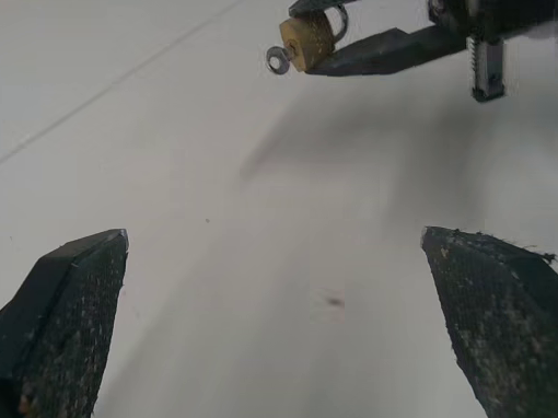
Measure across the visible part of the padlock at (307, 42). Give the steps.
Actual size ≈ 2.3 cm
Endpoints: (303, 15), (312, 68)
Apparent size = √((312 − 303)² + (68 − 15)²) = 54 px
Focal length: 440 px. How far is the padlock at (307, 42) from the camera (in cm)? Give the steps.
Distance = focal length × actual size / apparent size = 440 × 2.3 / 54 = 18.7 cm
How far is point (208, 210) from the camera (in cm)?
23.7
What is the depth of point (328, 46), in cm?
19.8
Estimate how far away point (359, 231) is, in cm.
22.4
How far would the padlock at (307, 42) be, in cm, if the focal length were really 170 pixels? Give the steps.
Distance = focal length × actual size / apparent size = 170 × 2.3 / 54 = 7.2 cm
